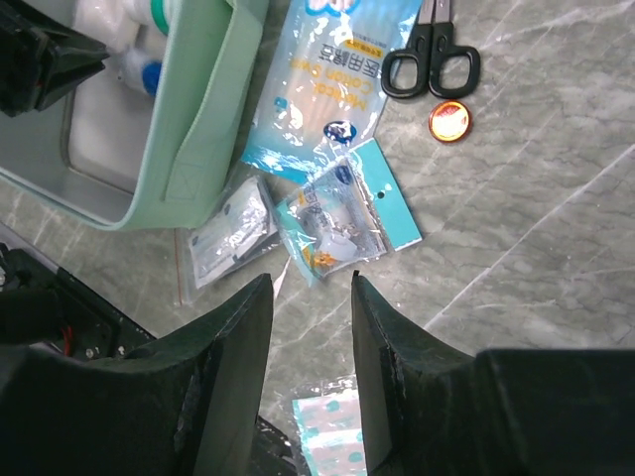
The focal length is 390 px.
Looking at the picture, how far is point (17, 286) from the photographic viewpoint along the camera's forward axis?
47.0 centimetres

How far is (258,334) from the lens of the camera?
0.12 meters

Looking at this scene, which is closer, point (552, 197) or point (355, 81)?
point (552, 197)

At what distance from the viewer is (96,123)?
38.8cm

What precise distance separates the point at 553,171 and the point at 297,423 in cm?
26.1

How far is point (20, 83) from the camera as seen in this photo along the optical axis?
0.28 metres

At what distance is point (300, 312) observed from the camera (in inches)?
12.14

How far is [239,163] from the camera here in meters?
0.32

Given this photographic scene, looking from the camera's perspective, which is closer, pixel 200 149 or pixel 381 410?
pixel 381 410

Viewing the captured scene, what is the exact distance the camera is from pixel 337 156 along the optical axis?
282 mm

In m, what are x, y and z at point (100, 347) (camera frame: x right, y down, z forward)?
(-0.235, 0.117, 0.405)

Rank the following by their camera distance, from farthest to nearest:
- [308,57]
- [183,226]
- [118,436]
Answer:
[183,226], [308,57], [118,436]

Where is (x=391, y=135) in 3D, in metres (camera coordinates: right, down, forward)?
(0.046, -0.069, 0.269)

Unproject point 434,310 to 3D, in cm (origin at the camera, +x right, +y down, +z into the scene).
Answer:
(7.3, 5.1, 26.3)

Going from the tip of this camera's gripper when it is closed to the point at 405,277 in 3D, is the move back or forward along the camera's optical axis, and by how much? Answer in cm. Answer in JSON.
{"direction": "forward", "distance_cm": 12.1}

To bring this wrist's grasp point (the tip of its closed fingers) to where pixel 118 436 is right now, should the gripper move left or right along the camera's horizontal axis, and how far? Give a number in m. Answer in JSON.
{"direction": "left", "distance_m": 0.020}

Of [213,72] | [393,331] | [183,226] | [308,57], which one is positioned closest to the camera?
[393,331]

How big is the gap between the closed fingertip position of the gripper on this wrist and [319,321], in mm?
159

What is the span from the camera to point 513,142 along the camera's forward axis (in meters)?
0.24

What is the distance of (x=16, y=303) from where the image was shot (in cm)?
39.1

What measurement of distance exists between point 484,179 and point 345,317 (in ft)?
0.45

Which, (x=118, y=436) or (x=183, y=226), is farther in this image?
(x=183, y=226)

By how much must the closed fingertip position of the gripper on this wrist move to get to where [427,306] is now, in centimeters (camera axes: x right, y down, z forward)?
(7.5, 3.0, 11.6)

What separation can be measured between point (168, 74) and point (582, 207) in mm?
262

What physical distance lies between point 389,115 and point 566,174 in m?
0.12

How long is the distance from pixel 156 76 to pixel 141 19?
0.191 ft

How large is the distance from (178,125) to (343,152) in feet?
0.38
